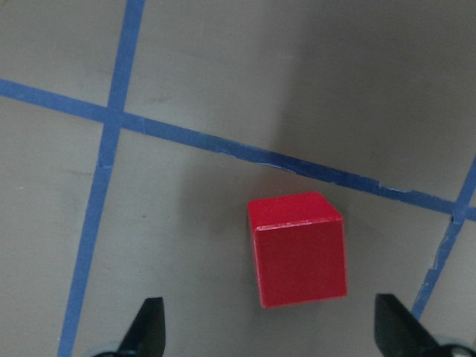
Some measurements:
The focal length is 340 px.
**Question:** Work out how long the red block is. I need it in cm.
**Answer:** It's about 6.3 centimetres long.

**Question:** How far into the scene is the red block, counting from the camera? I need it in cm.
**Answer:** The red block sits about 16.6 centimetres away.

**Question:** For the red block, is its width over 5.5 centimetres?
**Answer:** Nope.

